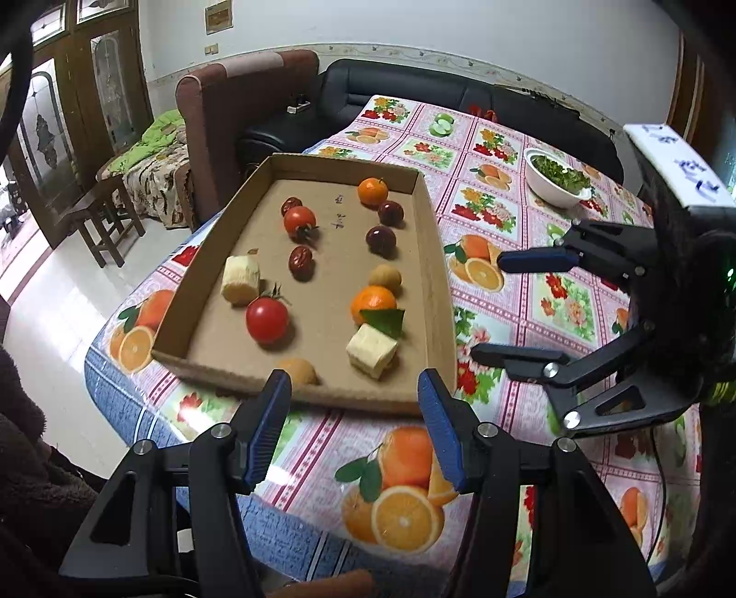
Picture the camera frozen in place: which way must the cardboard tray seen at (205, 343) move to reach the horizontal centre of the image? Answer: right
In the picture, is the cardboard tray seen at (205, 343) further left or further right than the tangerine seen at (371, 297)? Answer: left
Would the smooth red fruit seen at (267, 316) be narrow enough to fit between fingers spread 1.4 cm apart? Yes or no? Answer: no
So if the tangerine seen at (371, 297) were to go to where the smooth red fruit seen at (267, 316) is, what's that move in the camera's left/right, up/down and forward/back? Use centimeters. Roughly is fine. Answer: left by 7 cm, down by 1 cm, back by 1 cm
